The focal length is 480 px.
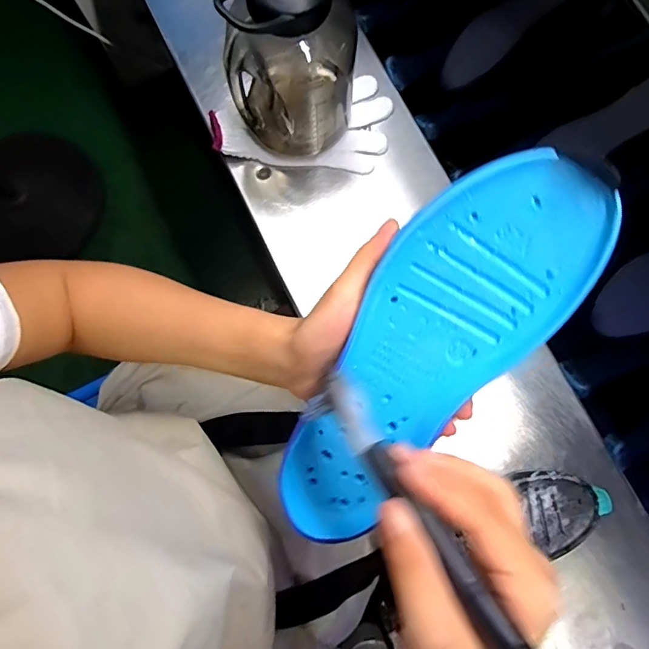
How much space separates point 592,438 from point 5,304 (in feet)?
1.84

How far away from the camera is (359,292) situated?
26.9 cm

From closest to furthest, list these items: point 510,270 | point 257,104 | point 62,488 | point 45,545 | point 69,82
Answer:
1. point 45,545
2. point 62,488
3. point 510,270
4. point 257,104
5. point 69,82

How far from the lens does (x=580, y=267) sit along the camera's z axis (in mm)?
236

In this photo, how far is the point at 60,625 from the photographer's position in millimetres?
176

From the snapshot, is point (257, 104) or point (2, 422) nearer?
point (2, 422)

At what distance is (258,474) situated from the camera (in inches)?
17.26

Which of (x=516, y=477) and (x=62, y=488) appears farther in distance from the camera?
(x=516, y=477)

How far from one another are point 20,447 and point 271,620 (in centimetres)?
22.6

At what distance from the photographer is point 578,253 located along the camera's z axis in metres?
0.23

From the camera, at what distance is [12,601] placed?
0.556 ft

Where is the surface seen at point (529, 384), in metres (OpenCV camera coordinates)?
(0.231, 0.068, 0.540)

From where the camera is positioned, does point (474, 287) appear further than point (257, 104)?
No

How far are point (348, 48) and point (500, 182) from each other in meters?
0.33

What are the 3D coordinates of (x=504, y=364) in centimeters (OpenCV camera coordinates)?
(9.8, 2.2, 26.1)

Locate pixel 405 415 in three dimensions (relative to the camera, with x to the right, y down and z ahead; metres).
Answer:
(0.048, 0.054, 0.285)

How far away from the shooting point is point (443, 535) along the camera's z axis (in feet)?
0.67

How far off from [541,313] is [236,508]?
24.5 cm

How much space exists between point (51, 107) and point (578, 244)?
151.4 centimetres

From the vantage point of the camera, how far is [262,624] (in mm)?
335

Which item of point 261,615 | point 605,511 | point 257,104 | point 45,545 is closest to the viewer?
point 45,545

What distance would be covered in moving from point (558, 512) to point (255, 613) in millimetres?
339

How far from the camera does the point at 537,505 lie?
49.8cm
